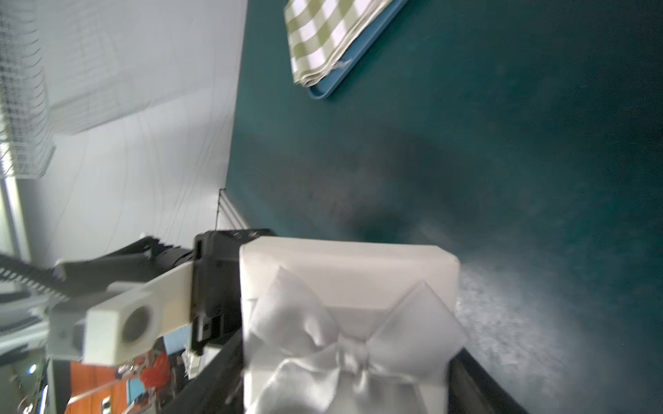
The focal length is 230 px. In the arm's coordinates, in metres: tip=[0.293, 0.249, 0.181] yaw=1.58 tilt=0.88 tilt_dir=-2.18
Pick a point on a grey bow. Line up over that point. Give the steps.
Grey bow: at (404, 355)
Spot straight below the gripper: (338, 335)
Offset right in the image ≈ 0.034 m
Offset up in the image ≈ 0.010 m (measured in the arm's xy plane; from this camera angle, the point appears below the landing spot)
Image right, in the arm's axes = (cos(yaw), sin(yaw)) = (cos(1.58), sin(1.58)) = (-0.009, 1.000)
Image up, in the arm's axes = (-sin(yaw), cos(yaw)) = (-1.000, -0.009)
Move = offset right × image right + offset up × image up = 0.034 × (-0.009, 1.000) + 0.010 × (-1.000, -0.009) = (-0.010, 0.034) m
Target = tip + move = (0.293, 0.249) + (-0.010, 0.034) = (0.283, 0.283) m
Length of the move = √((-0.010)² + 0.034²) = 0.035 m
Lined up already (within 0.02 m)? 0.035 ≥ 0.02, so no
